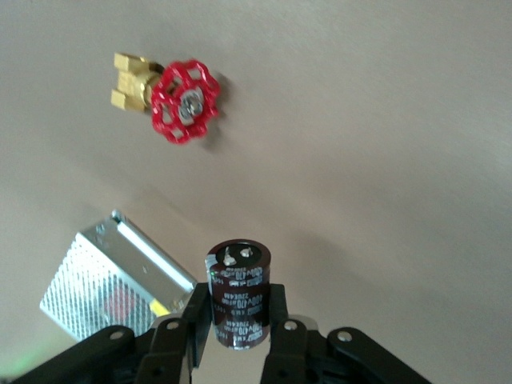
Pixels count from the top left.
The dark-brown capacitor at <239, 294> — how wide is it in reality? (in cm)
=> The physical width of the dark-brown capacitor at <239, 294> comes out to 2.8 centimeters.
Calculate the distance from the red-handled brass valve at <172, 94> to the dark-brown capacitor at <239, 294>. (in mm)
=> From the red-handled brass valve at <172, 94> to the dark-brown capacitor at <239, 294> it is 117 millimeters.
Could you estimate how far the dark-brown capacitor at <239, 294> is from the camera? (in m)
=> Measured from the camera, the dark-brown capacitor at <239, 294> is 0.139 meters away.
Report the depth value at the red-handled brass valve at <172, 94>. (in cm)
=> The red-handled brass valve at <172, 94> lies at roughly 17.8 centimeters from the camera.
